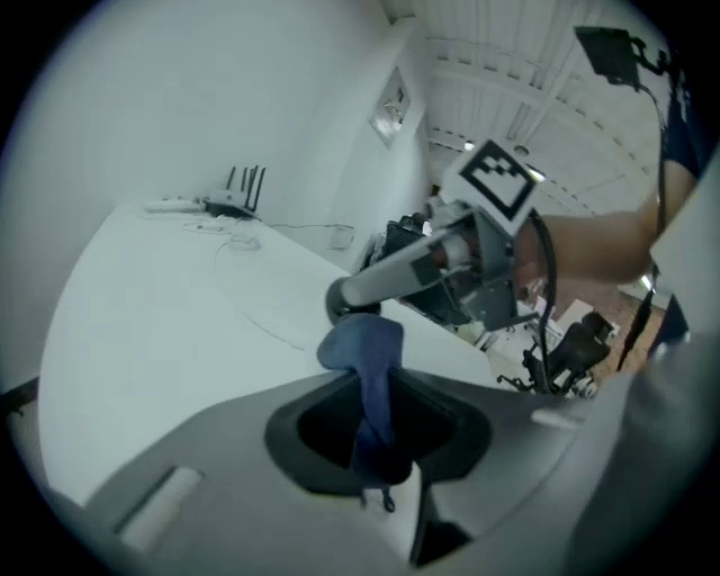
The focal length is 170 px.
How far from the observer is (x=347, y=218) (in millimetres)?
1321

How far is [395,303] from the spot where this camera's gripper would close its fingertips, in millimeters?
322

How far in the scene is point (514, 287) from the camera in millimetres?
109

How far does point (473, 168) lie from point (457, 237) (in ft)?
0.164

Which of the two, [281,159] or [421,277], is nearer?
[421,277]

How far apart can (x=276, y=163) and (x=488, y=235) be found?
1.115m

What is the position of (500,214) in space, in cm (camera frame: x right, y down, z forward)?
(8.8, -4.7, 9.0)

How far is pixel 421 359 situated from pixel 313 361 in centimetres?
17.7

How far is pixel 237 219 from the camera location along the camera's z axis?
535mm

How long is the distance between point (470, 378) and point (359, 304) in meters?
0.280

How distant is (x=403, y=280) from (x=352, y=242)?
1.524 m

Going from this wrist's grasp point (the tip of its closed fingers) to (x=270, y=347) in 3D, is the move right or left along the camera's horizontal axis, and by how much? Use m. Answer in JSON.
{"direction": "left", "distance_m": 0.122}

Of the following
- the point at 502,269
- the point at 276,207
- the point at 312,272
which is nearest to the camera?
the point at 502,269

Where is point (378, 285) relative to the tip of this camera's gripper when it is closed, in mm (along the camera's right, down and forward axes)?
(1, -53, 18)

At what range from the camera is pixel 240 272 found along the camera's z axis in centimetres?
27.7

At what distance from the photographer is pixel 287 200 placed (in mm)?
970

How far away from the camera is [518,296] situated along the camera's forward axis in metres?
0.110

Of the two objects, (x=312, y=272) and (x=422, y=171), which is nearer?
(x=312, y=272)

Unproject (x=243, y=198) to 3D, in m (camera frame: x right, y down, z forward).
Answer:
(-0.485, -0.340, 0.536)

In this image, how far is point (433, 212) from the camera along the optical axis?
0.151 meters

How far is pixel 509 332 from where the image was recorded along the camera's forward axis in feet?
6.557

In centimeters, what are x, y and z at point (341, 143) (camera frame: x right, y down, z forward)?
(-16.8, -93.2, 91.6)

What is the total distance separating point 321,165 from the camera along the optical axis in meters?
0.998

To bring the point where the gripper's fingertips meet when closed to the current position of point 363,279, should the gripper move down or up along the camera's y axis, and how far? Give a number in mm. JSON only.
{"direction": "up", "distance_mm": 57}

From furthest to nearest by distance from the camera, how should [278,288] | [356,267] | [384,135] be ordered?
1. [356,267]
2. [384,135]
3. [278,288]

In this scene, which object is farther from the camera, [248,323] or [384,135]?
[384,135]

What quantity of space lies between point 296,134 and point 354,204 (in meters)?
0.672
